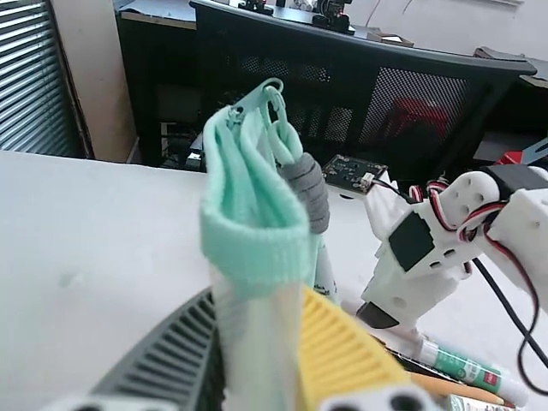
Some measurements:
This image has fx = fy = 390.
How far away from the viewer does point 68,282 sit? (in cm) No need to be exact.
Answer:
39 cm
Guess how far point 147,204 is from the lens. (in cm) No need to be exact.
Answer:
51 cm
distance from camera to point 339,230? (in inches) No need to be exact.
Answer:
21 in
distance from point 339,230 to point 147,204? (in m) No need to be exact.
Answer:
0.26 m
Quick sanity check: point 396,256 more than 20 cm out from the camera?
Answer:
yes
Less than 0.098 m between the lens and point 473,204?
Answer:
no
